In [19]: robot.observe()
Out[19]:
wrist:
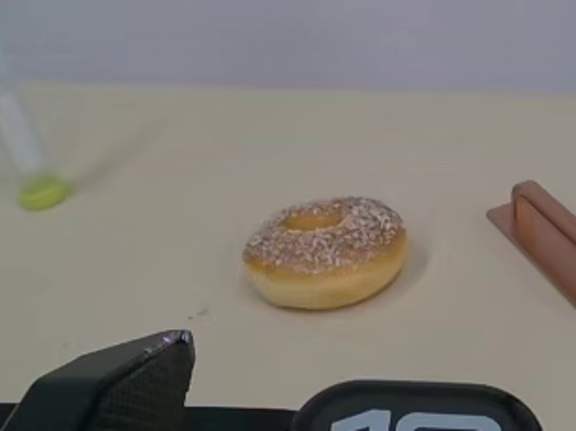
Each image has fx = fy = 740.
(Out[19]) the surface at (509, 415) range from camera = 9cm
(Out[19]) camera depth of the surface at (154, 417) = 9cm
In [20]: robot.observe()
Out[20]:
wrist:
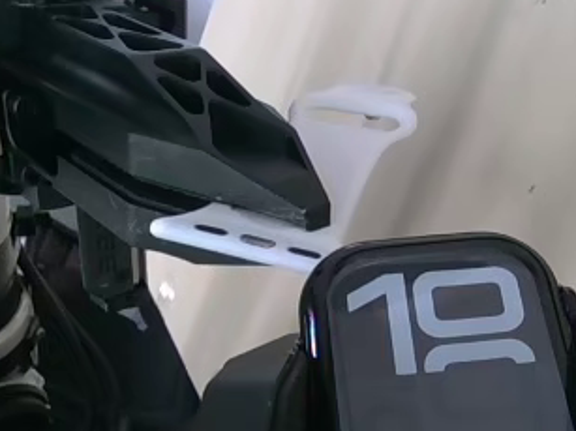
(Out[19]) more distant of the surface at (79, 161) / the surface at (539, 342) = the surface at (79, 161)
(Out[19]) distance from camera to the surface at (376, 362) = 36cm
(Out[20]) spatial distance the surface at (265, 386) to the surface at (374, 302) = 2cm
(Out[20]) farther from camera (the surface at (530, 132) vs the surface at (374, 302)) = the surface at (530, 132)
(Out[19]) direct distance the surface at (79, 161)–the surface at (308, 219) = 26cm
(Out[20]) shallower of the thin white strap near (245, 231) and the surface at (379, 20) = the thin white strap near (245, 231)
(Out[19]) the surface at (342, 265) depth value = 39cm
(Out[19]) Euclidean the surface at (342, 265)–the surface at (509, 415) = 29cm
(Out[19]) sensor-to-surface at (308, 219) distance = 42cm
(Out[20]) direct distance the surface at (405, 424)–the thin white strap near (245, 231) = 4cm
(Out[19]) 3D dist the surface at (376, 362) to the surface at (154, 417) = 28cm
